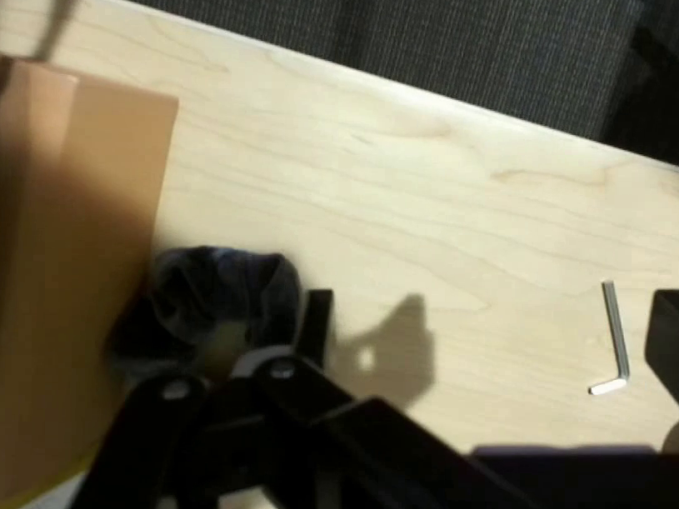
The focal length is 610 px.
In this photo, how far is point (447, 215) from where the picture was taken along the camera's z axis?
0.286 meters

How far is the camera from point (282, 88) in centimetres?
26.9

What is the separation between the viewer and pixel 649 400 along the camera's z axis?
317mm

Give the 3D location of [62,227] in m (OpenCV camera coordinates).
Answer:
(-0.097, -0.009, 0.223)

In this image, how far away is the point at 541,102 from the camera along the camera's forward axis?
103.2 cm

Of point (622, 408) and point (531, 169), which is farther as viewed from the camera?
point (622, 408)

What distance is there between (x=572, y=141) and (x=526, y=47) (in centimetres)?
81.4

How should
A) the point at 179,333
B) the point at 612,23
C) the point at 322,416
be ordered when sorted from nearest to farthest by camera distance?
the point at 322,416 < the point at 179,333 < the point at 612,23

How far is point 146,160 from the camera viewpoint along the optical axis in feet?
0.843

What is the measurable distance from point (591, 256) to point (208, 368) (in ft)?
0.638

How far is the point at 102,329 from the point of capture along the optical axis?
0.862 ft

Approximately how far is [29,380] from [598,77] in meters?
1.037

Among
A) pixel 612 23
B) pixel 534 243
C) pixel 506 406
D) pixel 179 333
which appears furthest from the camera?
pixel 612 23

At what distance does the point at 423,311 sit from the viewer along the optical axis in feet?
0.974

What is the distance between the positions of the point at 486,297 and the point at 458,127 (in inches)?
3.31

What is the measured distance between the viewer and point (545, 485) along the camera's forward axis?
88mm

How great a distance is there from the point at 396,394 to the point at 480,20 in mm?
854

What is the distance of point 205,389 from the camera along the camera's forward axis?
0.372 feet

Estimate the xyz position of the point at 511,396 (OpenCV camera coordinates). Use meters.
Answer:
(0.090, 0.074, 0.311)

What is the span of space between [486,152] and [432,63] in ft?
2.576

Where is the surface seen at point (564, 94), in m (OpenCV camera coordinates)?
(0.388, -0.276, 1.031)

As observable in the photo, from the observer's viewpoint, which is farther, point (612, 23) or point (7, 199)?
point (612, 23)
